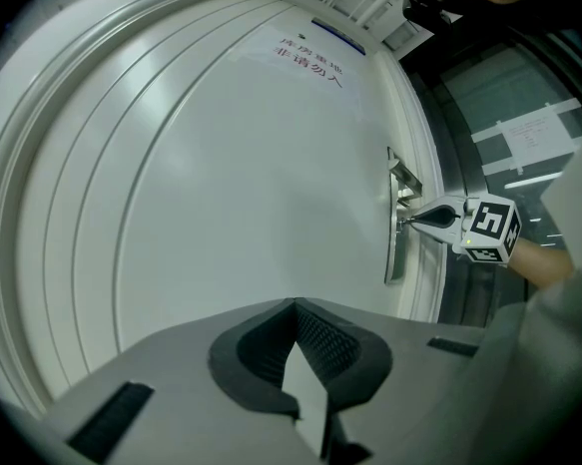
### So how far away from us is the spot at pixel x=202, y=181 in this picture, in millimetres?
The spot at pixel x=202, y=181 sits about 158 millimetres away.

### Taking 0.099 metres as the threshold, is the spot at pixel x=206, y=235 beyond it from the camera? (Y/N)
Y.

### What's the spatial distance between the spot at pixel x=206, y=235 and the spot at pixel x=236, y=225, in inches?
Close to 1.4 inches.

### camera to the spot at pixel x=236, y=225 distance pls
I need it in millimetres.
It's 172 millimetres away.

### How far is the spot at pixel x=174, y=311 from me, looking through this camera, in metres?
0.137 metres, roughly.

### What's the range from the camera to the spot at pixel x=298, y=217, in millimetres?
Roughly 205 millimetres.

